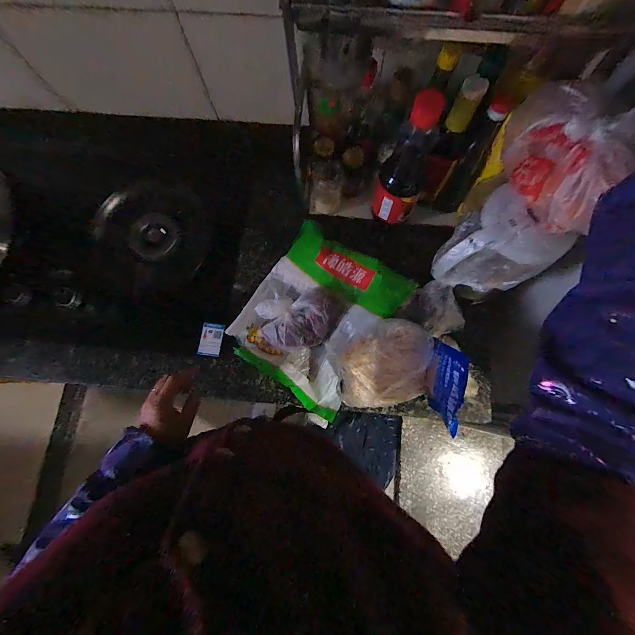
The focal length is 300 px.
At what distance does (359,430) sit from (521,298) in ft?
3.118

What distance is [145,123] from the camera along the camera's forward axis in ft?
1.944

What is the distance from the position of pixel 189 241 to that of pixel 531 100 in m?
0.626

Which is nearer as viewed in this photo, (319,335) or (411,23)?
(411,23)

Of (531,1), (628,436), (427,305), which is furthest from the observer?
(427,305)

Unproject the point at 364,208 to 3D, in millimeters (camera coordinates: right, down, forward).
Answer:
(99, -230, 640)

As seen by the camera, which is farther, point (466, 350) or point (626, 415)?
point (466, 350)

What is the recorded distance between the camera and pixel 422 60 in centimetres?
48.6

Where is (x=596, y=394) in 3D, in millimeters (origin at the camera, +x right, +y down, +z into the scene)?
(206, 57, 223)

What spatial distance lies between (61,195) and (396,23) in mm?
587

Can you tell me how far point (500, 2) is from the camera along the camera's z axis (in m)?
0.339

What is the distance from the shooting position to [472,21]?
0.357 meters

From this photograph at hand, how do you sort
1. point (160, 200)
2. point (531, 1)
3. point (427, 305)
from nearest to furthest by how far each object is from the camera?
1. point (531, 1)
2. point (427, 305)
3. point (160, 200)

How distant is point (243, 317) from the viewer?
1.985 feet

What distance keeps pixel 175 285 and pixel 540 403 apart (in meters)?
0.644

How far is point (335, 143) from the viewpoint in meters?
0.585

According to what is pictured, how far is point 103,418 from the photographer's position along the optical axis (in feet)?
2.092

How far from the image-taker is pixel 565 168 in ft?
1.172

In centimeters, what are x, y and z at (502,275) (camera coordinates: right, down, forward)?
(28.8, -6.5, 47.1)

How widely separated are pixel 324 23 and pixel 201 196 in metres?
0.401

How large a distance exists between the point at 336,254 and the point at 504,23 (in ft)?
1.230

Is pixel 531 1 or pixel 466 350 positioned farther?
pixel 466 350

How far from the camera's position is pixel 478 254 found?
455 mm
